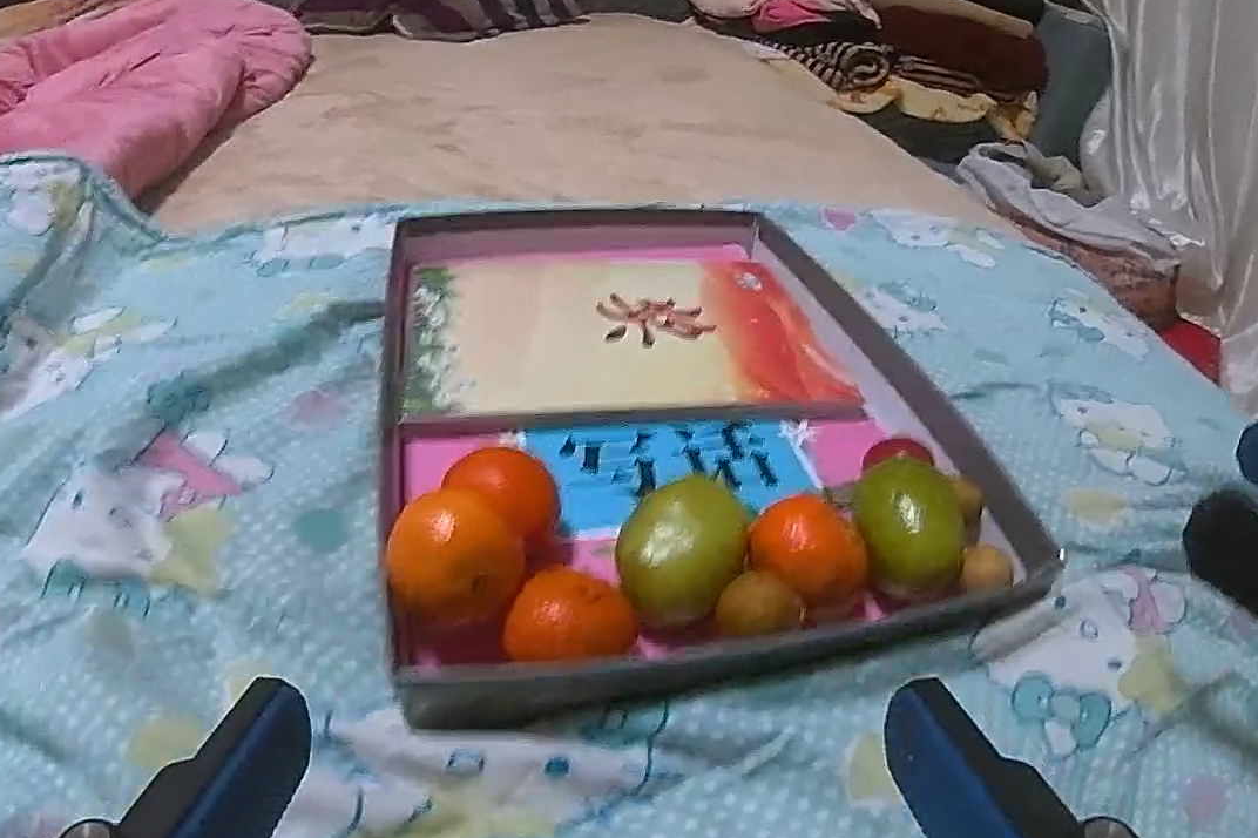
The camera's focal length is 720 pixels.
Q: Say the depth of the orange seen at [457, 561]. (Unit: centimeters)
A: About 18.6 centimeters
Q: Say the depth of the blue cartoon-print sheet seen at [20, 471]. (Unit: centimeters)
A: About 22.0 centimeters
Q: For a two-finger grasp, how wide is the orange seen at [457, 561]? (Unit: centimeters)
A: About 3.8 centimeters
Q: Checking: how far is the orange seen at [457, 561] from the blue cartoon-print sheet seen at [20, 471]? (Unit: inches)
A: About 7.9 inches
